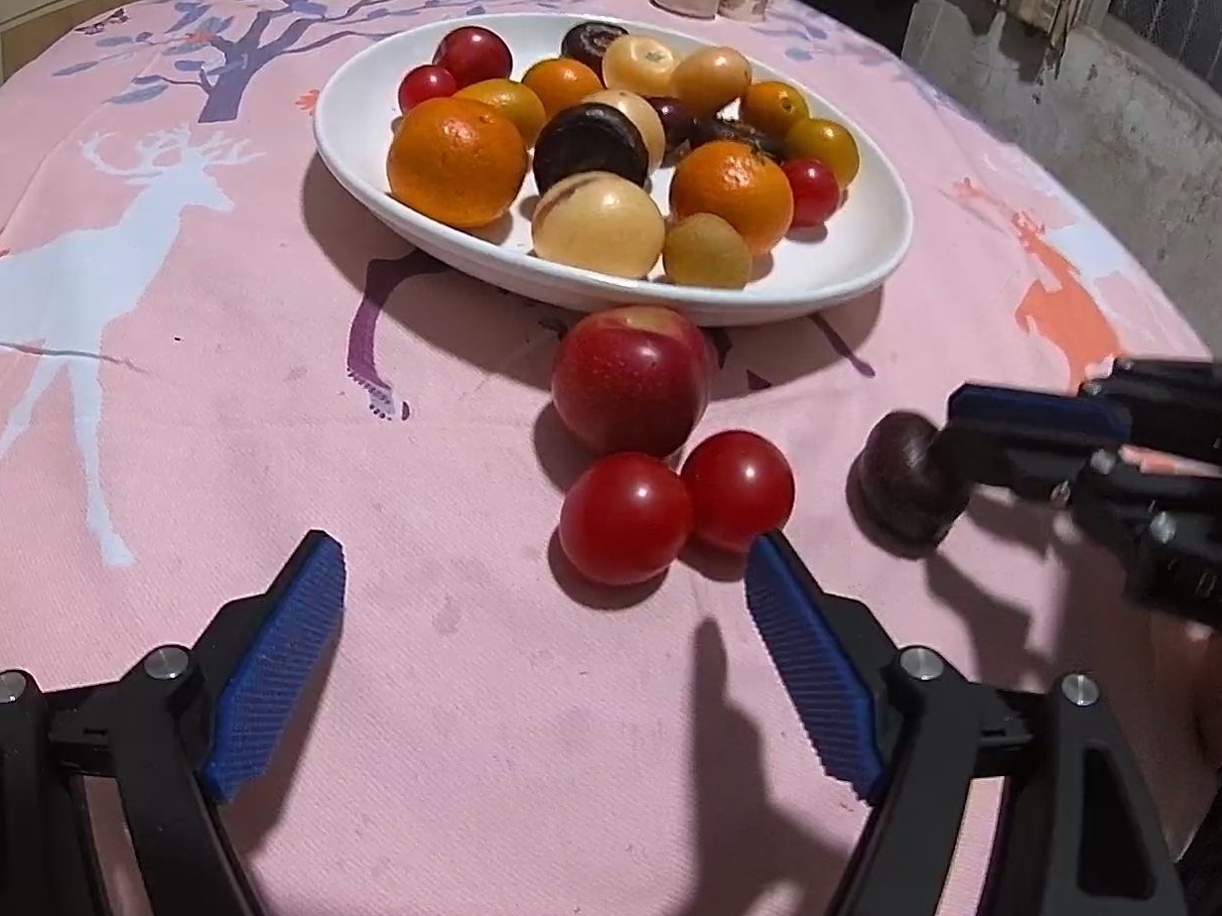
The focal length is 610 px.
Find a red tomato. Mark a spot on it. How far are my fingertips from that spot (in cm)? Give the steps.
Where the fingertips would meet: at (542, 541), depth ≈ 13.1 cm
Red tomato: at (626, 514), depth ≈ 12.4 cm
Forward = object depth - fingertip depth = 12.4 - 13.1 = -0.7 cm
Right of the fingertips ≈ 1.7 cm
Down from the fingertips ≈ -0.7 cm
Distance = √(forward² + right² + down²) = √((-0.7)² + 1.7² + (-0.7)²) = 2.0 cm
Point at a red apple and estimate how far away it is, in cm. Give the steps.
Location: (631, 370)
Edges: (552, 376), (710, 384)
Size in pixels = √((710 - 552)² + (384 - 376)²) = 158 px
Actual size ≈ 3.8 cm
Depth = focal length · actual size / size in pixels = 610 · 3.8 / 158 = 14.7 cm
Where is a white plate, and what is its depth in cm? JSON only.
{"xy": [863, 245], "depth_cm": 22.0}
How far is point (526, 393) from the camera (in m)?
0.172
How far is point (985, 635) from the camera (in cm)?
12.9
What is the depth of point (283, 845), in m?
0.085
